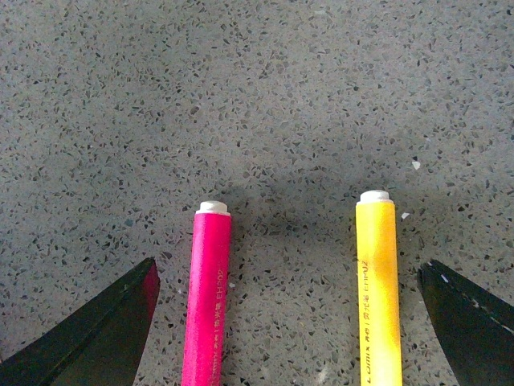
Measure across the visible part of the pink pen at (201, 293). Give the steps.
Real size ~ 1.4 cm
Edges: (189, 292), (225, 295)
Size in pixels = sqrt((225 - 189)**2 + (295 - 292)**2) = 36 px
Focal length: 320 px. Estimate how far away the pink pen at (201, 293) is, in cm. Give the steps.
Distance = focal length * real size / size in pixels = 320 * 1.4 / 36 = 12.4 cm
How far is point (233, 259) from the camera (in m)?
0.139
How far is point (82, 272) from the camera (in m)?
0.143
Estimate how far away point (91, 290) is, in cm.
14.2
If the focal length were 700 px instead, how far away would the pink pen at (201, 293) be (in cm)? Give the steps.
Distance = focal length * real size / size in pixels = 700 * 1.4 / 36 = 27.2 cm
